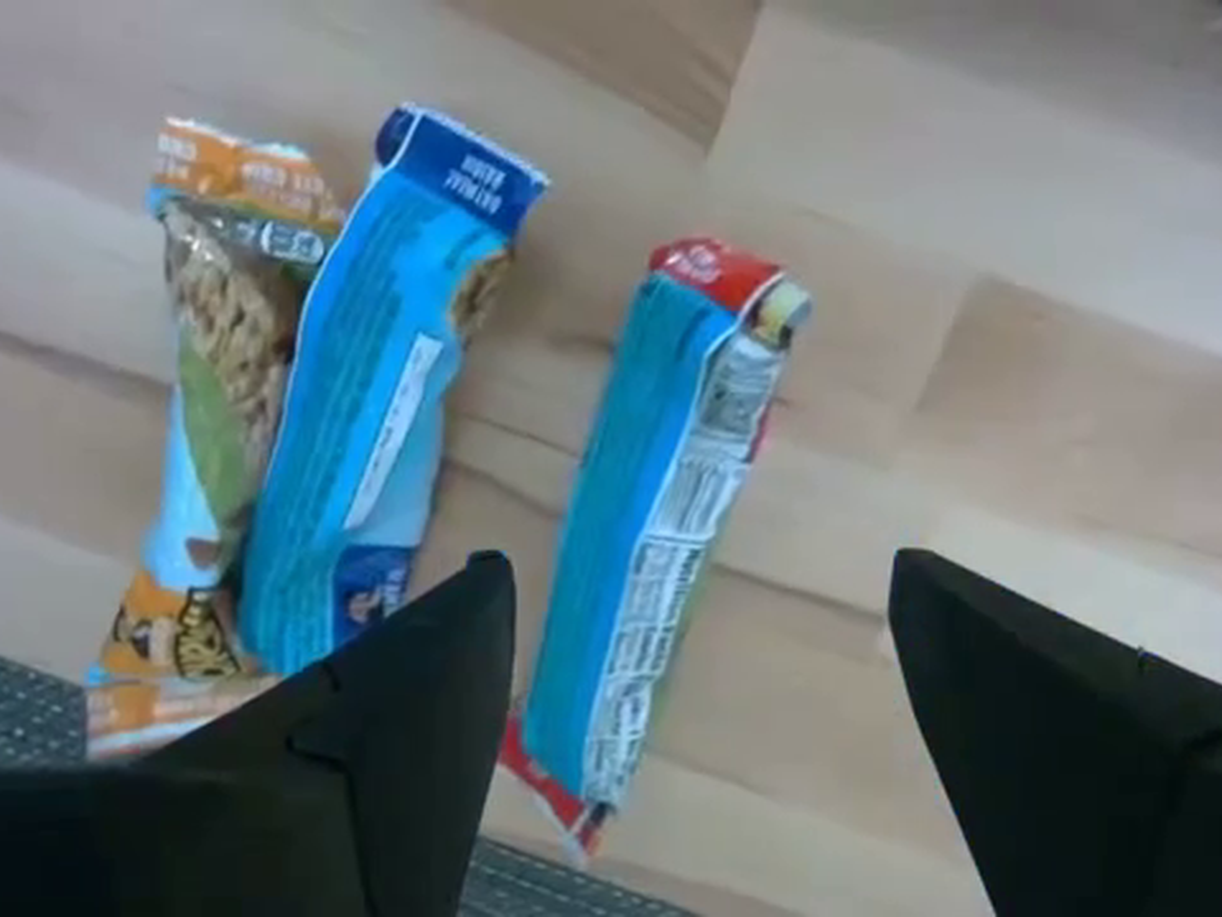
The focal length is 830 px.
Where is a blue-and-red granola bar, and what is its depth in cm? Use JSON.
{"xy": [655, 520], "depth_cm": 15.5}
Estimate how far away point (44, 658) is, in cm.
22.2
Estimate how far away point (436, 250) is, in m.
0.146
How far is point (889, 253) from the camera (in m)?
0.156
